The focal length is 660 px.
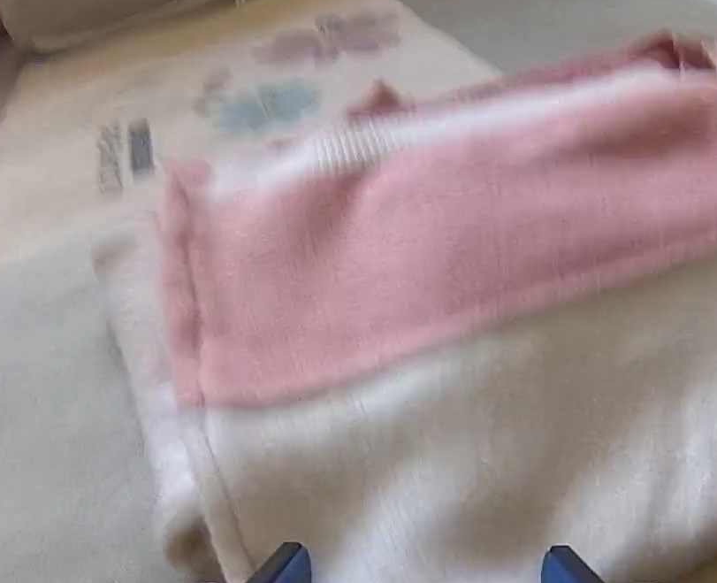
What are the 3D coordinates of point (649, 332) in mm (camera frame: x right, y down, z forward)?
(90, 11, 192)

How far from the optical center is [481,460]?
17.0 centimetres

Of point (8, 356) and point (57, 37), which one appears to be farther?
point (57, 37)

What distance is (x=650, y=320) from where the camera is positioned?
0.194 m

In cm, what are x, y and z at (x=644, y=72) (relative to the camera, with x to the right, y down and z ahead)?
(15.5, -12.8, 33.3)

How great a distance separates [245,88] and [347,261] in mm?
238

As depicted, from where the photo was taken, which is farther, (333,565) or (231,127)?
(231,127)

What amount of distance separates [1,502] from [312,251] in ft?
0.491

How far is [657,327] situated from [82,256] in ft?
0.853

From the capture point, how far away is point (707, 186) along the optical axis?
23.8cm

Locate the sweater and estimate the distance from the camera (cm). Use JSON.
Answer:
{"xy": [521, 356], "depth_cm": 18.9}

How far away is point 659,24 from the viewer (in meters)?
0.424

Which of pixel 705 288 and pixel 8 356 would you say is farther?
pixel 8 356

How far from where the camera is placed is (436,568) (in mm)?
151

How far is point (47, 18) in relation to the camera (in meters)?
0.566

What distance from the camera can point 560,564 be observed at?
4.34 inches

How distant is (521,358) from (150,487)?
125mm

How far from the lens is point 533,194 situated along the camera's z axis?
0.243 metres
